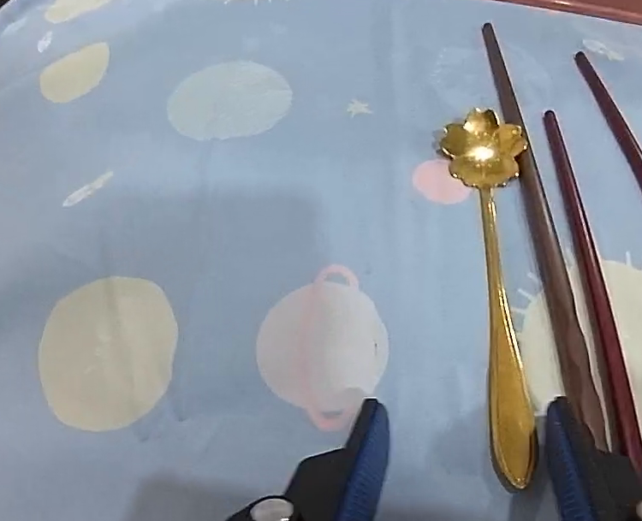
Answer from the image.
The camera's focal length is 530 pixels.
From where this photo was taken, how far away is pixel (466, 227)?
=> 15.5 cm.
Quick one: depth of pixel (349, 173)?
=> 16.9 cm.
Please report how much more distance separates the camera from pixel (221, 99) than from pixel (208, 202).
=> 2.6 cm.
